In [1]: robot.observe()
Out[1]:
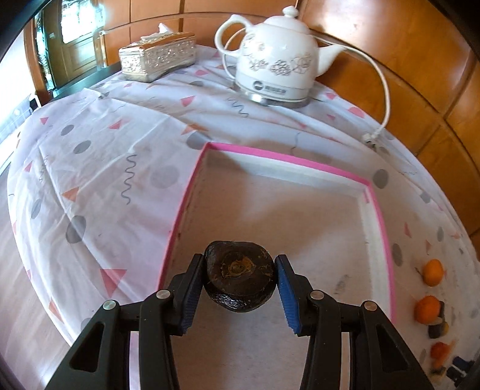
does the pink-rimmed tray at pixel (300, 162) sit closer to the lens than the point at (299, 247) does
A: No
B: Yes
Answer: A
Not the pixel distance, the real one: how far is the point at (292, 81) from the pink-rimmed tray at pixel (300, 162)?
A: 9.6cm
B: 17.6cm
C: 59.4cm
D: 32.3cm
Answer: B
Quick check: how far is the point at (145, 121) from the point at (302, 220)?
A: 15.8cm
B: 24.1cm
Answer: B
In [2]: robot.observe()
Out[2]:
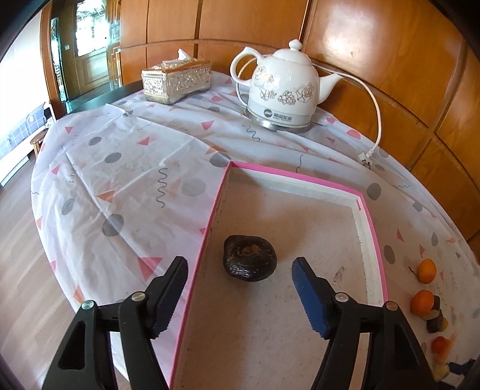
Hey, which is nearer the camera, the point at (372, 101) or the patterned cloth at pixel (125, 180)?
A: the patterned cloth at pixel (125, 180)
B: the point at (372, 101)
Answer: A
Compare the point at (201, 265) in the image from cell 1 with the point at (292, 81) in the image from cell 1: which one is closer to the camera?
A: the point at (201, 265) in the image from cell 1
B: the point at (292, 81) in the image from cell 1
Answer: A
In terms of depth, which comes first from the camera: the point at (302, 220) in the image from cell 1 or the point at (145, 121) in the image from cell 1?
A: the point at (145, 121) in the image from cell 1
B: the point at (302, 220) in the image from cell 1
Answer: B
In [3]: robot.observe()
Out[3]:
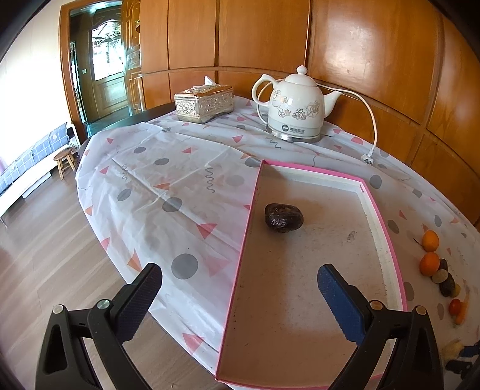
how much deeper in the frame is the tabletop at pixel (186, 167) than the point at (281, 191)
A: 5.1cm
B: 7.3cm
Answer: A
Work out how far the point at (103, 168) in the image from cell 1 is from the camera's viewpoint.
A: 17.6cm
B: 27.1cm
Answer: A
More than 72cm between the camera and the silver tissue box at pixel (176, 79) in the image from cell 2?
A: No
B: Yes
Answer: A
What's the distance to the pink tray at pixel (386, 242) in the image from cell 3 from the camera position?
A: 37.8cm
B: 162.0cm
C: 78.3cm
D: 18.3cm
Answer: D
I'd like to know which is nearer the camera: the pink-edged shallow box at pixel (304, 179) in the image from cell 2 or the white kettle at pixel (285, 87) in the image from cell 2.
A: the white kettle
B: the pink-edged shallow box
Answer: B
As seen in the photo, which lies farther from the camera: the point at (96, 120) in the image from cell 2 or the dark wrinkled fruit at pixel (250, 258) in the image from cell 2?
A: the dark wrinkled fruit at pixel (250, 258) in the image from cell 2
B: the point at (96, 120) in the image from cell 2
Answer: B
